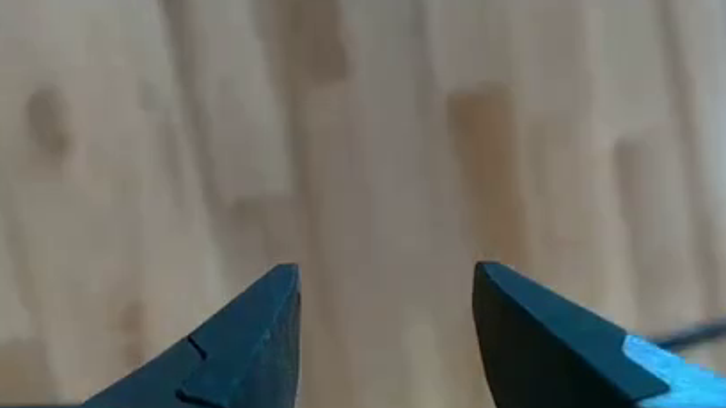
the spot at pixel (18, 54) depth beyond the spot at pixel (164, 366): 0.196 m.
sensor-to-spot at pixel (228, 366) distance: 0.066 m.
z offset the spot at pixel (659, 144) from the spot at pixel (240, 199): 0.047 m.
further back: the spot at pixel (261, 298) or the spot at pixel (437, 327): The spot at pixel (437, 327).
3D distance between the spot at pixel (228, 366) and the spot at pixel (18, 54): 0.260 m.
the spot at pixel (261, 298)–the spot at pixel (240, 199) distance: 0.209 m.
